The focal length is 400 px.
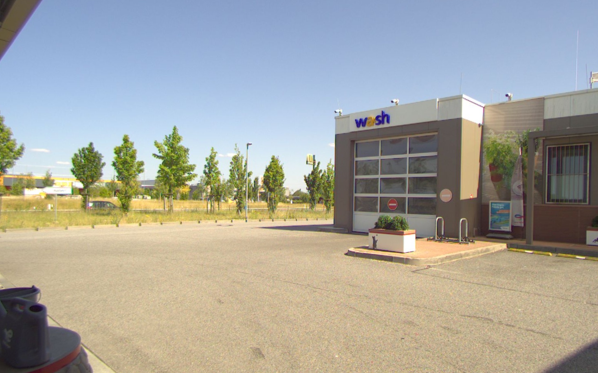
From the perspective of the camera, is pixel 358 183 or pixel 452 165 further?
pixel 358 183

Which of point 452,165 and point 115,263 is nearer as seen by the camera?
point 115,263

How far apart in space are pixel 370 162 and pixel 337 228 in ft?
13.1

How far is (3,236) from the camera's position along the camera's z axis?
502 inches

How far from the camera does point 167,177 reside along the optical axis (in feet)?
98.6

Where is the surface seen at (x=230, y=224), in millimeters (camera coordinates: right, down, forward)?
(-3207, 1719, 18578)

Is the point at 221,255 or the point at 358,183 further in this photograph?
the point at 358,183

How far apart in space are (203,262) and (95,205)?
85.7ft

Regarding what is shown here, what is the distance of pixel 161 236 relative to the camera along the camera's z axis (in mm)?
13183

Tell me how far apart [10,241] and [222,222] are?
9.71 meters

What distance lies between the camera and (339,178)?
16194mm

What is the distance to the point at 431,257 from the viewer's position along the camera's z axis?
865 cm

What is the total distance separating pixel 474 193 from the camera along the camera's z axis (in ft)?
45.8

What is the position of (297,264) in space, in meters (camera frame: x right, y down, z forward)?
(-0.03, 1.53, 8.17)

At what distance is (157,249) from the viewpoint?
10.0 meters

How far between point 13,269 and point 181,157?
78.6 ft

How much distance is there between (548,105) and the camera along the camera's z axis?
12.7 meters

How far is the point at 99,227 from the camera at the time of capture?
54.4ft

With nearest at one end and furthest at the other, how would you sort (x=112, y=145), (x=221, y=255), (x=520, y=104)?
(x=221, y=255) → (x=520, y=104) → (x=112, y=145)

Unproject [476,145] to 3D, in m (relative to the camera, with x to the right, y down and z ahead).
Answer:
(6.09, -1.37, 14.06)

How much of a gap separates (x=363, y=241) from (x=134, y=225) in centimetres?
1126

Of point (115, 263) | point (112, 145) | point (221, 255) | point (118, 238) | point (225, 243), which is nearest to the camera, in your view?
point (115, 263)

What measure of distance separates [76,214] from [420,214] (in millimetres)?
19817
